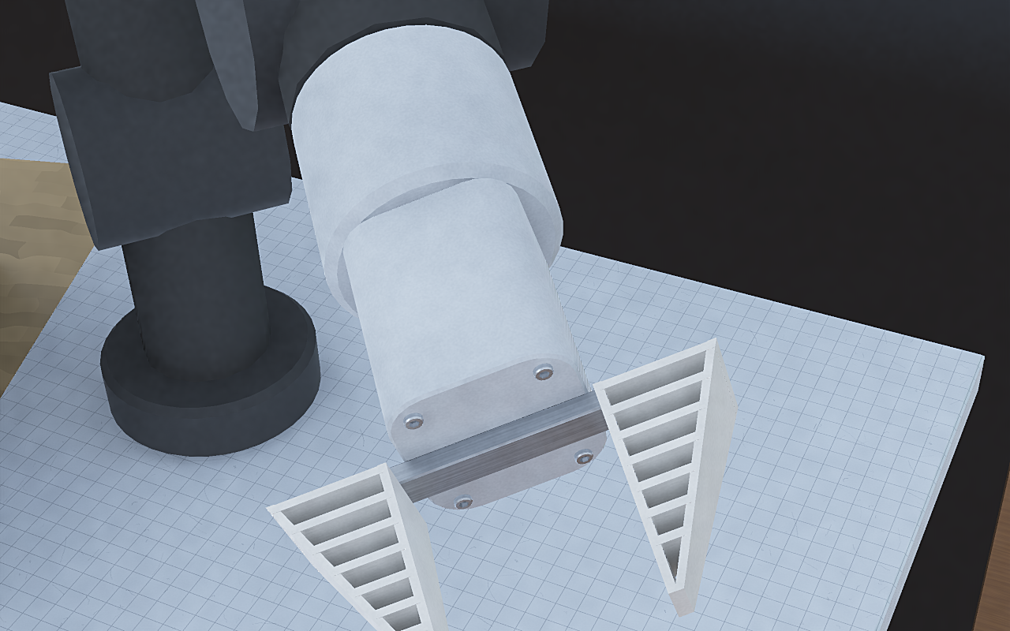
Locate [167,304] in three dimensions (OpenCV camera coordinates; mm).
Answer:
(-172, -5, 842)

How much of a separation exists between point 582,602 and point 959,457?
584 millimetres

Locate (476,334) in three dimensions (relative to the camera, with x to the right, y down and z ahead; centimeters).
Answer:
(-0.7, 0.5, 40.5)

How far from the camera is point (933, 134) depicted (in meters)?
1.127

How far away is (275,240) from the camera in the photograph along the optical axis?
1.029 m

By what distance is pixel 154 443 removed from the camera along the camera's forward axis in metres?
0.875

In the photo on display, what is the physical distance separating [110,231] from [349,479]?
0.418 meters

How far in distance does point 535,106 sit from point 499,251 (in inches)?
33.74

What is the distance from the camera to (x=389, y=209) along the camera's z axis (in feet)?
1.435

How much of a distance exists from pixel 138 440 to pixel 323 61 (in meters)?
0.455

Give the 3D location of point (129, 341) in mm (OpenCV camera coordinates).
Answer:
(-205, 14, 901)

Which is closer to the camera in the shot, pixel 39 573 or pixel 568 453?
pixel 568 453

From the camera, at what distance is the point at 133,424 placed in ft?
2.870

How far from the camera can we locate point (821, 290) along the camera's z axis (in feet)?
4.090

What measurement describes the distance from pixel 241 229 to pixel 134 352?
0.357 ft

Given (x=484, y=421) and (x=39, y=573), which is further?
(x=39, y=573)

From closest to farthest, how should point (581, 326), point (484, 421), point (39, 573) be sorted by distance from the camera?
point (484, 421)
point (39, 573)
point (581, 326)

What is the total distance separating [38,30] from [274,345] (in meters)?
0.685

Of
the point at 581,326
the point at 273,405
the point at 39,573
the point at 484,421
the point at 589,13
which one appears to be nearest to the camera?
the point at 484,421

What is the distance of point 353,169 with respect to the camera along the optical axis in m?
0.444

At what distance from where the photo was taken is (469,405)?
405mm

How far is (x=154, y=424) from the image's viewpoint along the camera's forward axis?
86.5cm

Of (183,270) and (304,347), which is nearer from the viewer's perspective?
(183,270)
